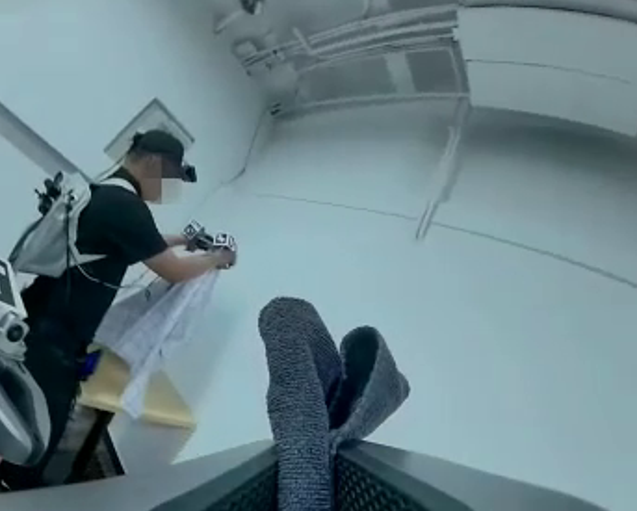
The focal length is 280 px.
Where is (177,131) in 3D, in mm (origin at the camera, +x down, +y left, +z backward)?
(-1011, 1097, -2032)

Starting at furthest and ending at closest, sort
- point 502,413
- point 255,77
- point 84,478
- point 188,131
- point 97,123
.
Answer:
point 255,77, point 188,131, point 97,123, point 84,478, point 502,413

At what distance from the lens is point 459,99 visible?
5.199 feet

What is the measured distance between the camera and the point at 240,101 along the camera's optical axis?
2352mm

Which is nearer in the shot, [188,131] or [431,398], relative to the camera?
[431,398]

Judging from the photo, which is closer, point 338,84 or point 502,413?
point 502,413

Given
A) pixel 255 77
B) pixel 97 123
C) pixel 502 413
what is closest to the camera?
pixel 502 413

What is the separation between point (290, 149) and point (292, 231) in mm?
996

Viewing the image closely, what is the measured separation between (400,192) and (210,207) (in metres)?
1.655

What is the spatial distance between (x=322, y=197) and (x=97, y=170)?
160.2cm

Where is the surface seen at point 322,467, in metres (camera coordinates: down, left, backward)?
(0.064, -0.001, -0.070)

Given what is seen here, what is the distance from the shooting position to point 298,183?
1978 mm

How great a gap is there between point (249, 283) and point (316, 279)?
44.0 cm

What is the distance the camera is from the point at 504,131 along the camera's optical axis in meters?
1.476

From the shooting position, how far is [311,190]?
1.861 m

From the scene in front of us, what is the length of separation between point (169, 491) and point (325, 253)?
142.1 cm

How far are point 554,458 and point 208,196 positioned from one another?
2.706 meters

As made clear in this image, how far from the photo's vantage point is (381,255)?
130.7cm

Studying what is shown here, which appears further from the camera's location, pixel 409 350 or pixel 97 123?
pixel 97 123

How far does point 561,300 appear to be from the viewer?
2.739 ft

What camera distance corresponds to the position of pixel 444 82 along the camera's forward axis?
5.711ft

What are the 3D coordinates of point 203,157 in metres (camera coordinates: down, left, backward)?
(-0.848, 0.956, -2.243)

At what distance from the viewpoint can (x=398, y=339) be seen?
1.029 metres
